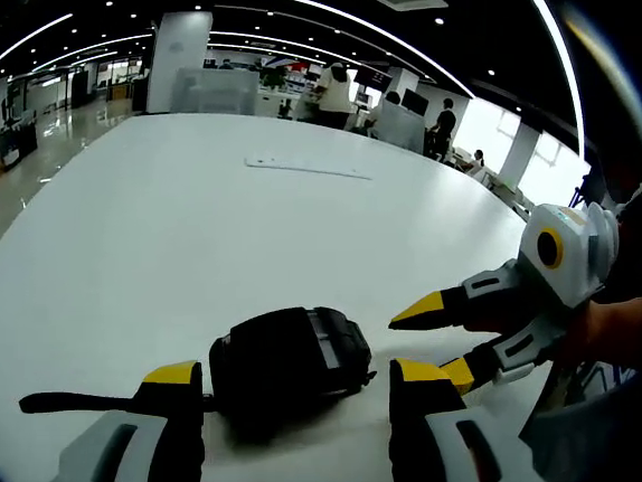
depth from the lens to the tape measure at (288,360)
~8.2 cm

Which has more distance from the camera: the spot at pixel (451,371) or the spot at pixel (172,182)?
The spot at pixel (172,182)

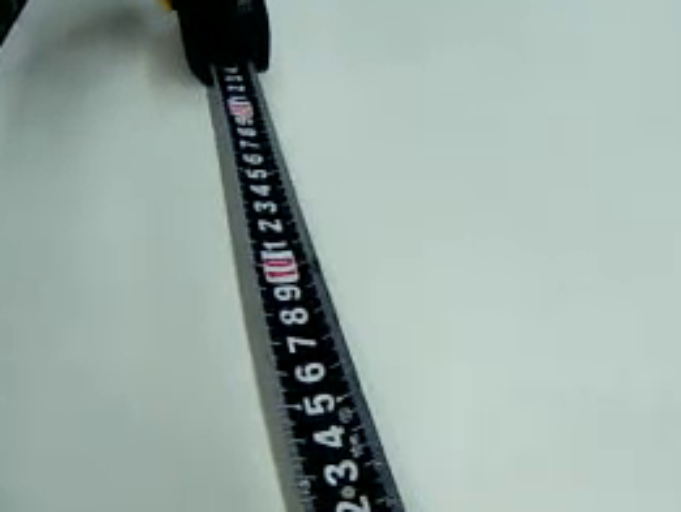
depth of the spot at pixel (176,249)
~19.8 cm

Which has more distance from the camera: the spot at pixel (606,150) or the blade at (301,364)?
The spot at pixel (606,150)

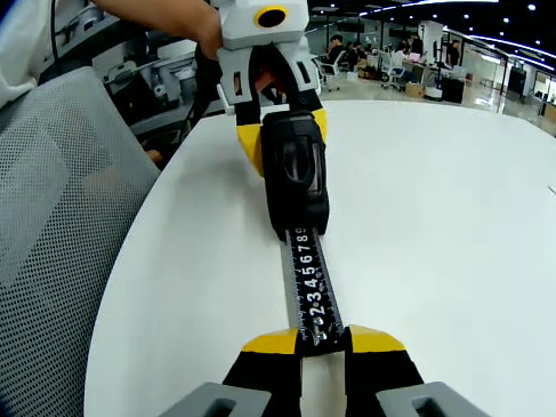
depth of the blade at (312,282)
~13.5 cm

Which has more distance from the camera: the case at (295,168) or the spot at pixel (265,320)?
The case at (295,168)

